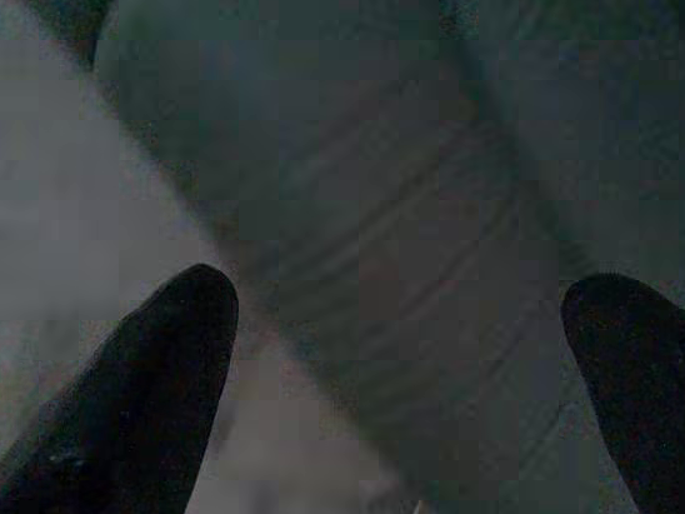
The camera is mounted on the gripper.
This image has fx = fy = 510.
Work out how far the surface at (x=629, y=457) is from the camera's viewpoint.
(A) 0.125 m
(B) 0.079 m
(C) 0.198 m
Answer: B
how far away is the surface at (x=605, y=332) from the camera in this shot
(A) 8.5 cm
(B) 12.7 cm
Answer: A
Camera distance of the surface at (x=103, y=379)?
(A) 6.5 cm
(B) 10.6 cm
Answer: A
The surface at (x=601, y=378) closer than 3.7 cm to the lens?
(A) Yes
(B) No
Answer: B
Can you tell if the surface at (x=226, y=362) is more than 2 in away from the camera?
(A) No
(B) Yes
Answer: B
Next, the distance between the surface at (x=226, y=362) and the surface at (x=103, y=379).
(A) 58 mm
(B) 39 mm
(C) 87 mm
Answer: B
